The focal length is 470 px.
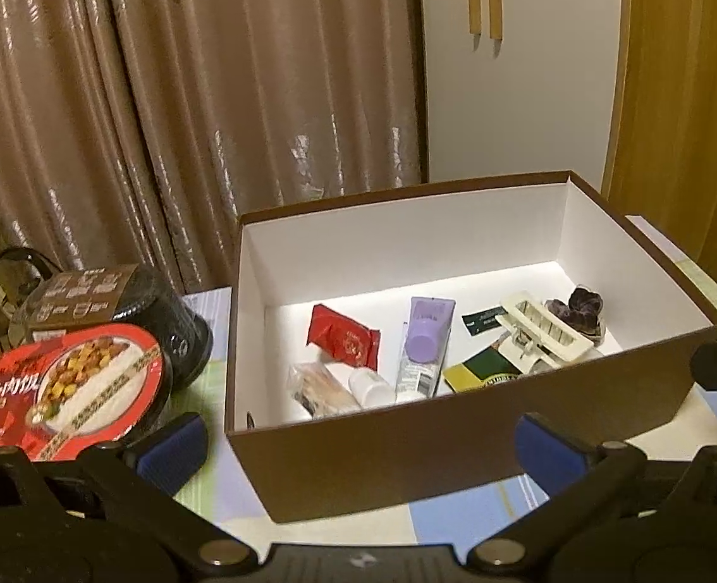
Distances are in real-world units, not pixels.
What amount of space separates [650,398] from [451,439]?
161mm

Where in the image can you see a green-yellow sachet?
(483,374)

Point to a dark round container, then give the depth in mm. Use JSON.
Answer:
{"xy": [119, 303], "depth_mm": 376}

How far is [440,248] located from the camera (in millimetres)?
478

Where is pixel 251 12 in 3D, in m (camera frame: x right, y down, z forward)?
(-0.290, -0.757, 1.098)

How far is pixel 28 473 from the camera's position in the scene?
0.232ft

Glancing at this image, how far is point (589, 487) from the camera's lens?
0.244 ft

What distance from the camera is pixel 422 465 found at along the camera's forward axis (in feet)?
0.918

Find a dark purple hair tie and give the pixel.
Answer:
(579, 308)

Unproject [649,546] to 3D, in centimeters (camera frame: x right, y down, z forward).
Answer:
(4.3, 3.8, 5.2)

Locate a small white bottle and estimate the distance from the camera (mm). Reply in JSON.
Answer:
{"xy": [370, 387], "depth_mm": 350}

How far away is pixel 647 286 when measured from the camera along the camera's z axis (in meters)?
0.354

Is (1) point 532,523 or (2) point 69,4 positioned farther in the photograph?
(2) point 69,4

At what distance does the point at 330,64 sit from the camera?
3.899 ft

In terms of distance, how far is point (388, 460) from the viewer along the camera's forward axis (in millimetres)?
269

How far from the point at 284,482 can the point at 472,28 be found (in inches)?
35.80

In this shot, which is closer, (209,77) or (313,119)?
(209,77)

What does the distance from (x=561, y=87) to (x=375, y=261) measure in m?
0.456

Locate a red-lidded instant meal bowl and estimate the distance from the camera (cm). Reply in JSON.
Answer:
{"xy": [59, 389], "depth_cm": 29.6}

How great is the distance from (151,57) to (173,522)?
4.301ft

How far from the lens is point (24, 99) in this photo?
979 mm

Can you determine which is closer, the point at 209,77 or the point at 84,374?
the point at 84,374

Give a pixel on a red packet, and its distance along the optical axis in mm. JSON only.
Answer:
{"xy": [341, 336], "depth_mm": 411}
